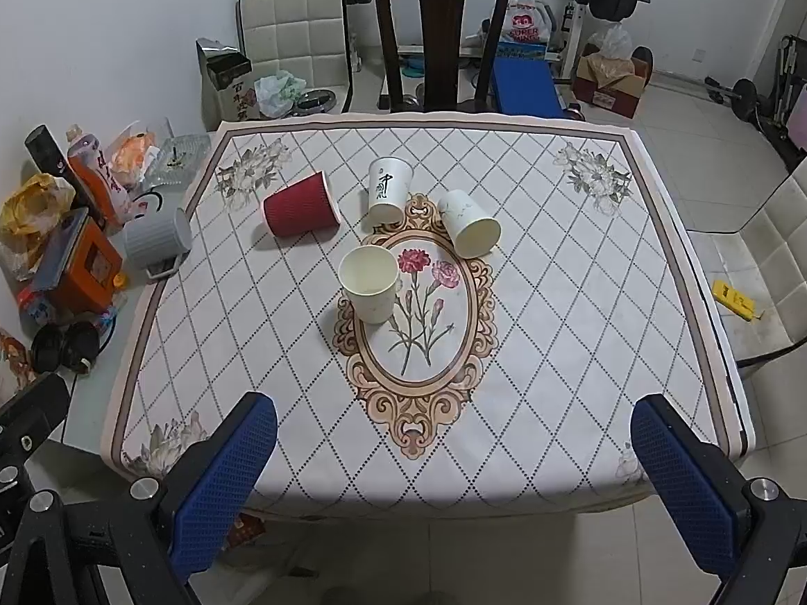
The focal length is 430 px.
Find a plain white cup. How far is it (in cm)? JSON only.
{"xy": [369, 270], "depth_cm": 51.7}
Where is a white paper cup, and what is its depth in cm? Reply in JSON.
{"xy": [473, 233], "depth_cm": 59.0}
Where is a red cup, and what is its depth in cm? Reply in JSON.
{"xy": [303, 205], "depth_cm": 58.9}
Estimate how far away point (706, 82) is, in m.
2.457
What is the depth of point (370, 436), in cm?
47.3
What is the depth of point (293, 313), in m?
0.561
